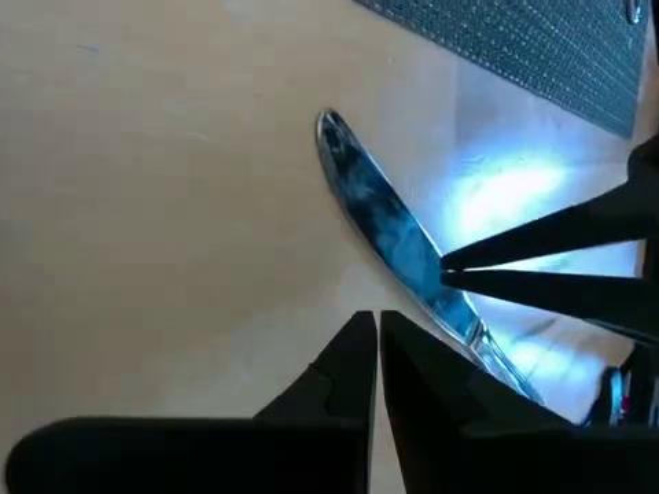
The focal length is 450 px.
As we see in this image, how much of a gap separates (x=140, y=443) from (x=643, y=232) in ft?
0.408

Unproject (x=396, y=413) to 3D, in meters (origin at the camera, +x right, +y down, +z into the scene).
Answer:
(0.013, 0.033, 0.086)

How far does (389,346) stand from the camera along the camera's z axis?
0.089 metres

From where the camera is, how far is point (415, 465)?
0.247ft

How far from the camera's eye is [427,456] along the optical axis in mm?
69

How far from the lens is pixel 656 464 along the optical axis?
0.113ft

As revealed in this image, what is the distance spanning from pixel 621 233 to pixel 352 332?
79mm

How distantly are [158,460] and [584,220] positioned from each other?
0.403ft

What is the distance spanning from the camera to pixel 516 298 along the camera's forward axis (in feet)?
0.399

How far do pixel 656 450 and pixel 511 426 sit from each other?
0.071 ft

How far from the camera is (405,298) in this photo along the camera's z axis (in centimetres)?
16.4

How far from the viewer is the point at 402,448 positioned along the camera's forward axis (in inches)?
3.27

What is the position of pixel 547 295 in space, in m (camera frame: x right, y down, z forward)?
(0.057, 0.013, 0.118)

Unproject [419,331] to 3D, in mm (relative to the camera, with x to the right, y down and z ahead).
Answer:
(18, 17, 87)

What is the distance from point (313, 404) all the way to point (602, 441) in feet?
0.116

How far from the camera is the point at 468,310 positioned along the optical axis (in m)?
0.193

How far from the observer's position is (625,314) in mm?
110
